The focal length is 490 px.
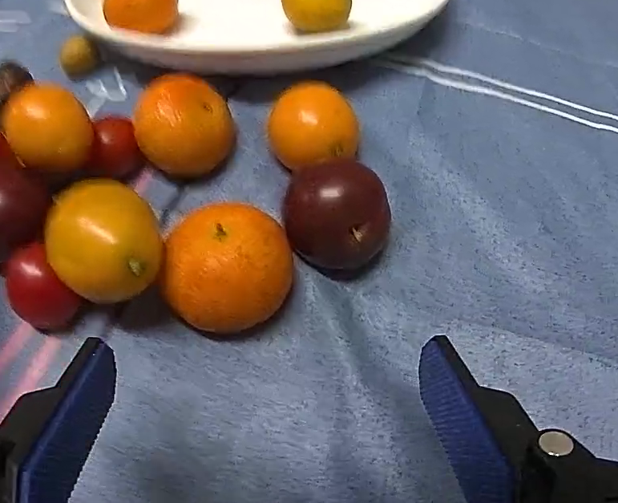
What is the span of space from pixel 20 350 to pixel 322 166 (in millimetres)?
129

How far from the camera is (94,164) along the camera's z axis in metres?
0.193

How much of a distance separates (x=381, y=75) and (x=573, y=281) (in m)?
0.147

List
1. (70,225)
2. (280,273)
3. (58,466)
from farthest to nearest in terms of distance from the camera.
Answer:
(280,273) → (70,225) → (58,466)

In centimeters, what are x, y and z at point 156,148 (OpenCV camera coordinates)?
(-6.1, -4.1, 18.9)

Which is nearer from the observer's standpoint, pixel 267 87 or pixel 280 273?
pixel 280 273

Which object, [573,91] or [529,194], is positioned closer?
[529,194]

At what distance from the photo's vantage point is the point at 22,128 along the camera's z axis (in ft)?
0.531

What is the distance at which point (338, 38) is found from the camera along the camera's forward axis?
21.3 centimetres

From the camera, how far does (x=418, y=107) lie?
0.781 feet

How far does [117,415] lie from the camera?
0.145 metres

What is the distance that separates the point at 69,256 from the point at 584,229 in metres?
0.200

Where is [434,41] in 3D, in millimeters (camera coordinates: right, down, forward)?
(80, -128, 279)

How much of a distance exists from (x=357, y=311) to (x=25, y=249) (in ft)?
0.387

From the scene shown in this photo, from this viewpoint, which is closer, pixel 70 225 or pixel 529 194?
pixel 70 225

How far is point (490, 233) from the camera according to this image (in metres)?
0.191

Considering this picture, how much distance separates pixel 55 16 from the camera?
0.290 metres

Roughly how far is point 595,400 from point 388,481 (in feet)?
0.255

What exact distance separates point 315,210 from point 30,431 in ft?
0.368

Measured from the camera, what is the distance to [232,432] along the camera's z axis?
0.471ft

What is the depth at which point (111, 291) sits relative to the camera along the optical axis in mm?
140

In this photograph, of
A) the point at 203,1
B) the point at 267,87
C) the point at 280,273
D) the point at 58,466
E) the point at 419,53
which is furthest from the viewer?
the point at 203,1

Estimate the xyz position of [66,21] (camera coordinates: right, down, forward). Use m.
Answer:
(-0.169, -0.161, 0.291)
